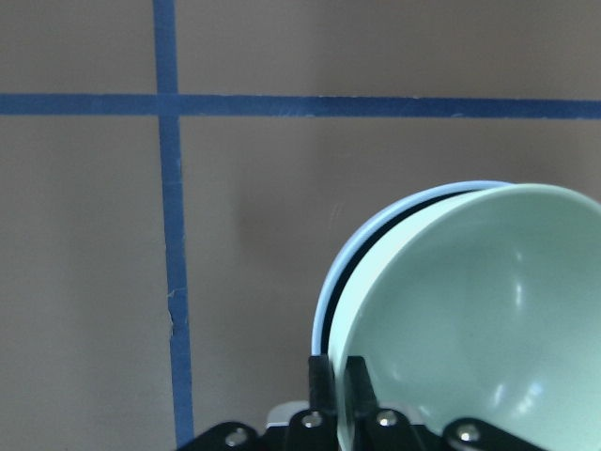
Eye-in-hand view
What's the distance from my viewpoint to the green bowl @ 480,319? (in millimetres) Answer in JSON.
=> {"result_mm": 190}
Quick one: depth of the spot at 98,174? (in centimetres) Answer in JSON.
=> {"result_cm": 21.5}
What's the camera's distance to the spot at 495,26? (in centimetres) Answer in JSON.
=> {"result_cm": 21.7}
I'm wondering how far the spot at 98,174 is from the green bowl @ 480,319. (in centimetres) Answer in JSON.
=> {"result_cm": 19.2}
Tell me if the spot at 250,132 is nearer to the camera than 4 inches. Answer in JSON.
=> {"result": false}
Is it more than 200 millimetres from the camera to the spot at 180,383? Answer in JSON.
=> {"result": true}
